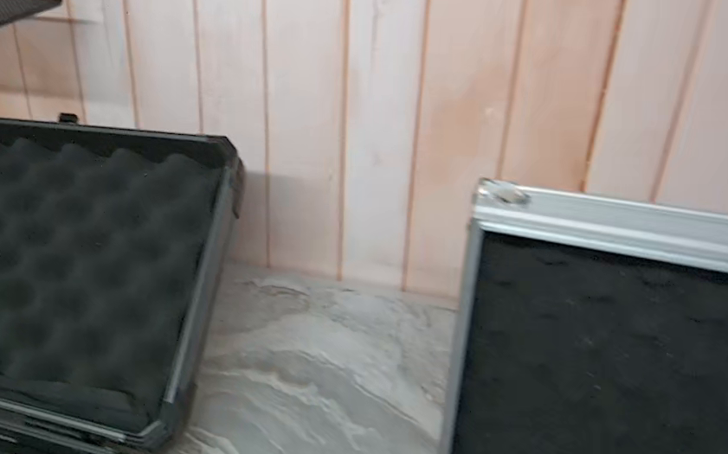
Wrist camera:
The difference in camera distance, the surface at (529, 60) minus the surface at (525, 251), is 25.0 centimetres.
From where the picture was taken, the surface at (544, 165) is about 52.8 centimetres away.
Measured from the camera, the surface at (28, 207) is 45.7 centimetres away.
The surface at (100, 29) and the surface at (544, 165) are 43.4 centimetres apart.
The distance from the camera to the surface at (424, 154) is 54.4 centimetres.
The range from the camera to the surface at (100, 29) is 53.5 centimetres.
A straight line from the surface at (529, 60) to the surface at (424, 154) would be 11.3 centimetres long.
